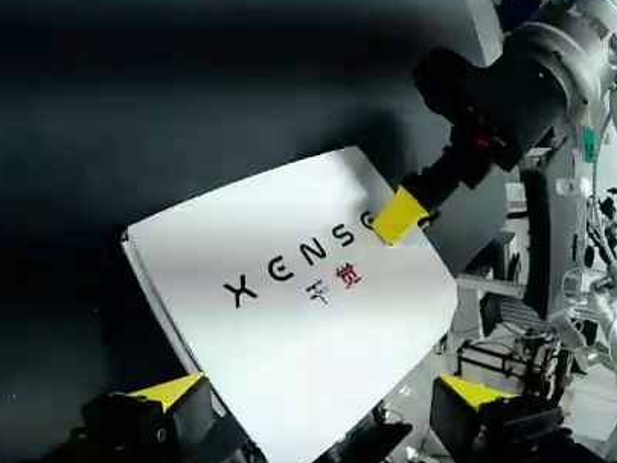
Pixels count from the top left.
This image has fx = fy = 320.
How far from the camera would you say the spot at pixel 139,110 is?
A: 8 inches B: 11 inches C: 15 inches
A
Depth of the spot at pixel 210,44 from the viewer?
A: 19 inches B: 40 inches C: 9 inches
C
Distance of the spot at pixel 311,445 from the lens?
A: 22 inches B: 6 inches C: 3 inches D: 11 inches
B
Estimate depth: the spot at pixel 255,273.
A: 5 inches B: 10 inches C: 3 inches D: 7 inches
D
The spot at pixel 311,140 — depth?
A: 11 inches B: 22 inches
A
